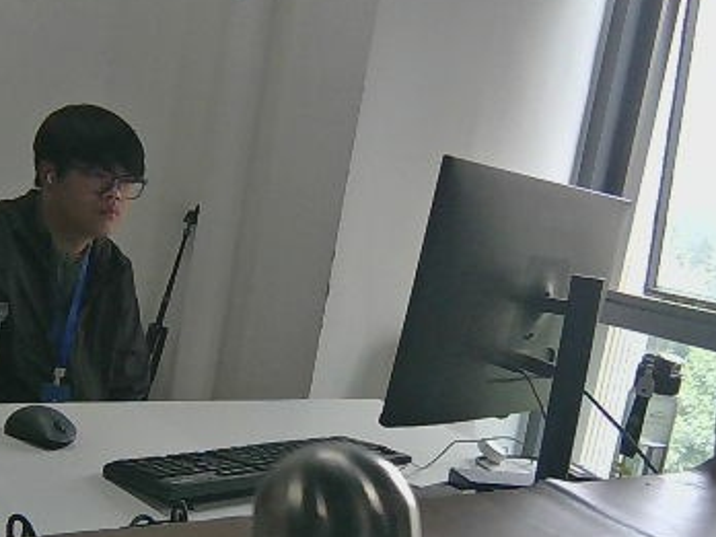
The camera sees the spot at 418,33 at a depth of 262.6 cm.
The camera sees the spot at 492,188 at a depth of 117.0 cm.
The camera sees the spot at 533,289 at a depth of 130.8 cm.
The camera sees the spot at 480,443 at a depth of 163.3 cm.
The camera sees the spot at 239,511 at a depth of 112.3 cm.
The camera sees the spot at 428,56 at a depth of 266.9 cm.
